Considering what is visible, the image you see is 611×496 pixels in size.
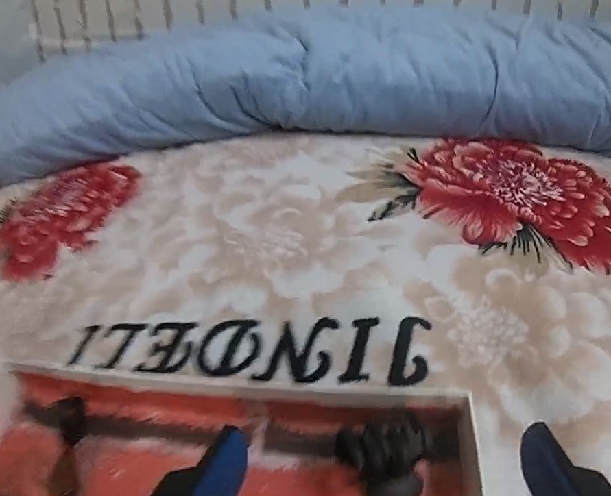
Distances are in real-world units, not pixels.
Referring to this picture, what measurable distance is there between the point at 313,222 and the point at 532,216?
211 mm

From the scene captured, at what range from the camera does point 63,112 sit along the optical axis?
58.1 cm

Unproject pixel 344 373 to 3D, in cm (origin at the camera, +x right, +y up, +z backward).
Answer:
(2.4, -7.9, -25.9)

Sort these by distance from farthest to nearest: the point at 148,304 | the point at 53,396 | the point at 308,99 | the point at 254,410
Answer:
the point at 308,99 > the point at 148,304 > the point at 53,396 > the point at 254,410

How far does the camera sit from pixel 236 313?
30.7 centimetres

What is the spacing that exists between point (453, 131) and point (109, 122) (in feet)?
1.596

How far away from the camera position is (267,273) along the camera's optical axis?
1.116ft

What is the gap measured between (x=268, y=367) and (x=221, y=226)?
180 millimetres

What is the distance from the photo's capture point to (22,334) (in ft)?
1.065

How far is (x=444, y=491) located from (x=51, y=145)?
69.8 centimetres

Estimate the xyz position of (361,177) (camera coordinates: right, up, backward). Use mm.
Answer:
(59, 77, -456)

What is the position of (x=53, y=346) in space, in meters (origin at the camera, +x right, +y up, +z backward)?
(-0.219, -0.073, -0.308)

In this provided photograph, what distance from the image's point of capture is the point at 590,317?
0.256m

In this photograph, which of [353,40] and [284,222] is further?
[353,40]

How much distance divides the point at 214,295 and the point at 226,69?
34.8 centimetres

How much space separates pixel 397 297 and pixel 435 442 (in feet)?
0.383

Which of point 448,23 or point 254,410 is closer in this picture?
point 254,410

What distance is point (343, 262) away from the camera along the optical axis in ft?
1.115

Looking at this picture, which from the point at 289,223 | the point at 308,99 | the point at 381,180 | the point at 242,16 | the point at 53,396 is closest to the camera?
the point at 53,396

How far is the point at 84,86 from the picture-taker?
59.3cm

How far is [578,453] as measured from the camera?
0.177 m

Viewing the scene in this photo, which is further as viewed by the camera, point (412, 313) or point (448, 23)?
point (448, 23)

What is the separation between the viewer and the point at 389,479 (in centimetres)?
18.2
